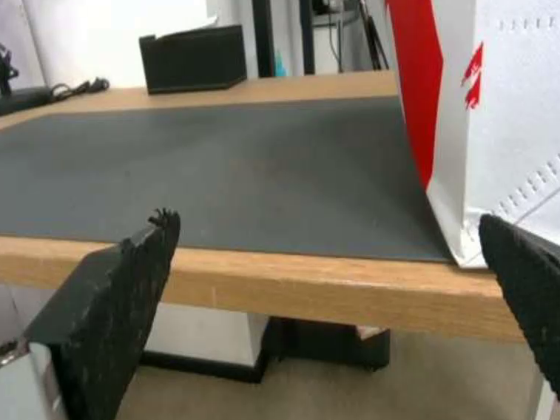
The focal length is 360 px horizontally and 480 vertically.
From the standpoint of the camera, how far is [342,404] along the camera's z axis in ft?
3.639

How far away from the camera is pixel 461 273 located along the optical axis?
21.4cm

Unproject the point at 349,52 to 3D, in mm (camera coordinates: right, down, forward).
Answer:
(447, -754, 2284)

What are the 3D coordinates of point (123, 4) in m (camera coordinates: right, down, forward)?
(-0.400, -0.397, 0.960)

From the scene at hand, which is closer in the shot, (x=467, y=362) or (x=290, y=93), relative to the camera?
(x=290, y=93)

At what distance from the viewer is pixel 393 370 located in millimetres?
1174

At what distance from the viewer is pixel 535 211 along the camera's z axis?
19.1 centimetres

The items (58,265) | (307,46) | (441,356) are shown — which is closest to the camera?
(58,265)

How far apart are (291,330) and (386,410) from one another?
379mm

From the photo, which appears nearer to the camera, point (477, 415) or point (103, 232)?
point (103, 232)

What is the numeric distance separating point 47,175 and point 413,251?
435 millimetres

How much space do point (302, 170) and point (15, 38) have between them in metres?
1.047

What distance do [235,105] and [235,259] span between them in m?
0.422

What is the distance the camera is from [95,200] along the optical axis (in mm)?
374

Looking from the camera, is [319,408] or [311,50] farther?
[311,50]

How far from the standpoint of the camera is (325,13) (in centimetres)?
192.5

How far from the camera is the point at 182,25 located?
0.927 metres

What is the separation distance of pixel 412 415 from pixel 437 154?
3.286 feet

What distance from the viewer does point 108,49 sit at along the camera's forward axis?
39.74 inches

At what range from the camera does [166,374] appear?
1319mm

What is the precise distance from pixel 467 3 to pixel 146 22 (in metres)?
0.935

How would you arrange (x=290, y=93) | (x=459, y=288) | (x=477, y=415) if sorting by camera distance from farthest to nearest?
1. (x=477, y=415)
2. (x=290, y=93)
3. (x=459, y=288)

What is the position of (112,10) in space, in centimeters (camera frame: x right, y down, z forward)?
(-43.4, -39.0, 97.3)
